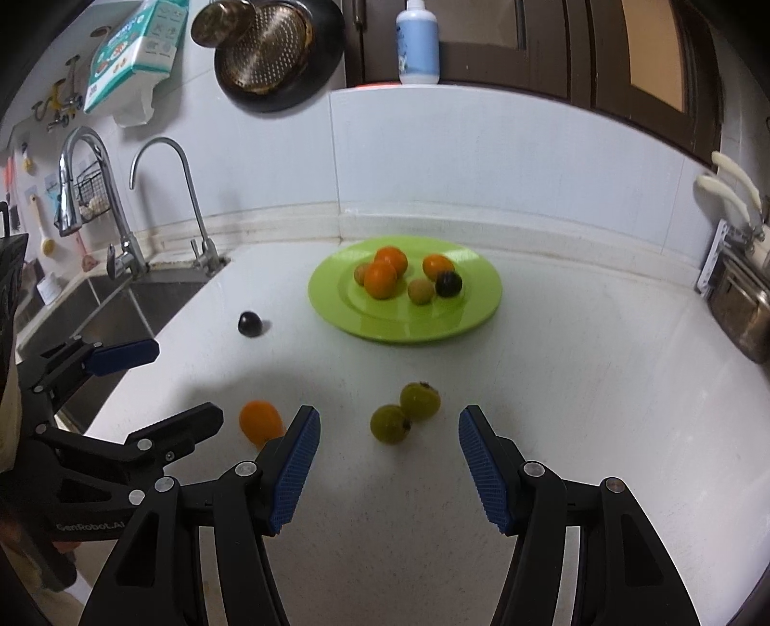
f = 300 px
**In image coordinates where x increases rightward, what sign, positive or negative, does the horizontal displacement from the tap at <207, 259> to the small dark fruit at <447, 281> have?**
positive

**Suppose the planner mirrors the frame horizontally. Which side, left or right, holds the tap?**
right

